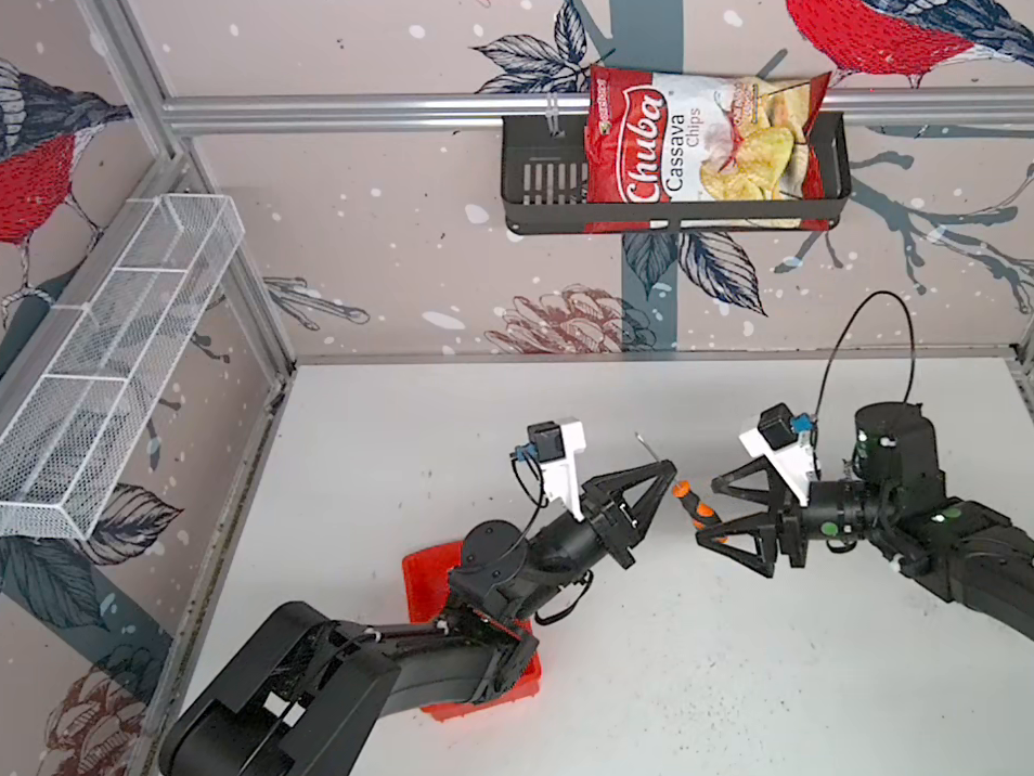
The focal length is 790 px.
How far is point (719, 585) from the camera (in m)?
0.979
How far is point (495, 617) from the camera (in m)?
0.669
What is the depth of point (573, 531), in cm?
72.4
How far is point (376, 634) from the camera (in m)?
0.539
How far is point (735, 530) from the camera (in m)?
0.734
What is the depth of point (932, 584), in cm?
64.8
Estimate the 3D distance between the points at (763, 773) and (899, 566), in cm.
32.7
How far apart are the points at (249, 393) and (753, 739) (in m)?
0.897
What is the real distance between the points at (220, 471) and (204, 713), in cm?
74.7
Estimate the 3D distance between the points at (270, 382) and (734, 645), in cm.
84.2
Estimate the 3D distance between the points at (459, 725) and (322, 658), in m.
0.395
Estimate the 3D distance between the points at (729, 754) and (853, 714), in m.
0.148
